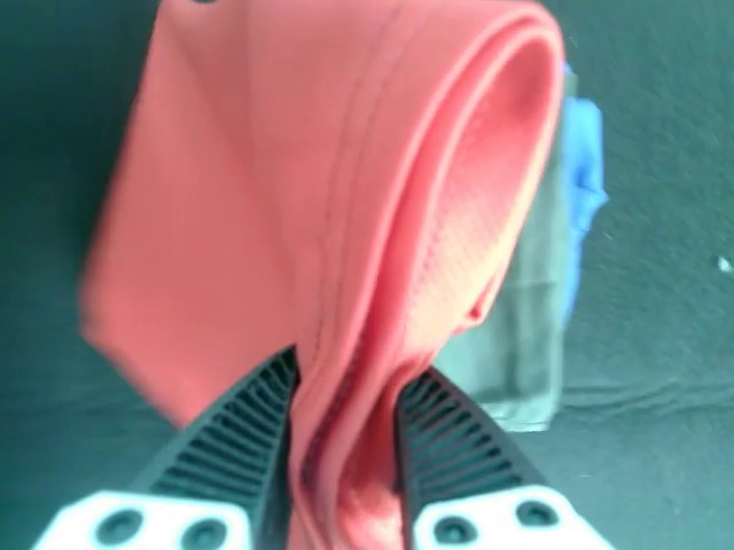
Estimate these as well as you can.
Operator: Which is farther from the spot the photo was taken from, the grey shirt at (x=537, y=334) or the point at (x=695, y=104)? Reply in plain English.
Robot: The point at (x=695, y=104) is further.
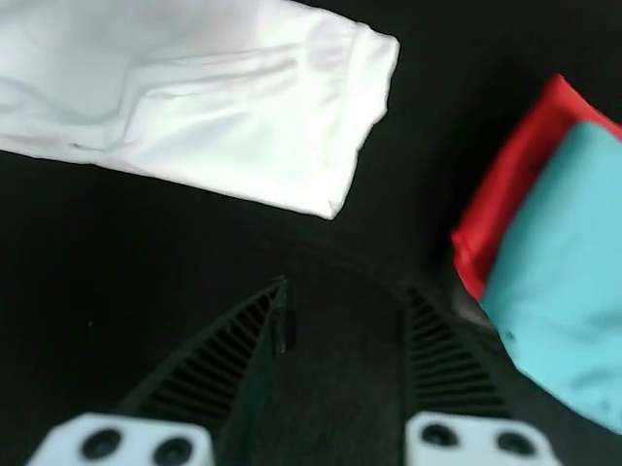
Operator: Which is farther from the spot the photo was taken from, the teal shirt at (x=564, y=271) or the point at (x=322, y=339)? Reply in plain English.
Robot: The point at (x=322, y=339) is further.
